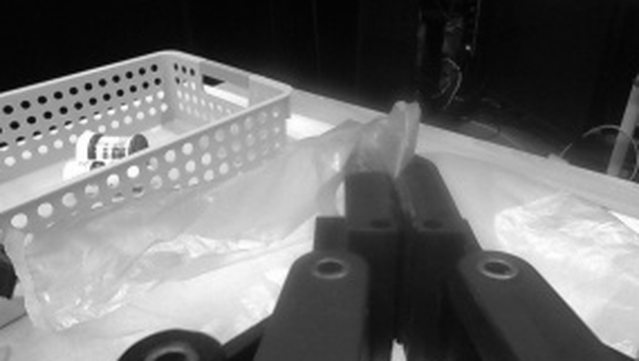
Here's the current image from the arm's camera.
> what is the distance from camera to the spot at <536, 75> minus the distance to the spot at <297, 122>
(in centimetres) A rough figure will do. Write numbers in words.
one hundred twenty centimetres
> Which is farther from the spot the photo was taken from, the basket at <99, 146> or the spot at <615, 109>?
the spot at <615, 109>
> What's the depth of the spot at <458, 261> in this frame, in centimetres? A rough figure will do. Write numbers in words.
eight centimetres
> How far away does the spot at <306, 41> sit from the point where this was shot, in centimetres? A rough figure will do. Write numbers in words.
one hundred sixty-two centimetres
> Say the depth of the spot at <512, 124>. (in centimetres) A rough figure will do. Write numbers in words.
one hundred ninety-three centimetres
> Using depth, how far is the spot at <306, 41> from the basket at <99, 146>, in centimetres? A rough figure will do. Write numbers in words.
one hundred twenty-five centimetres
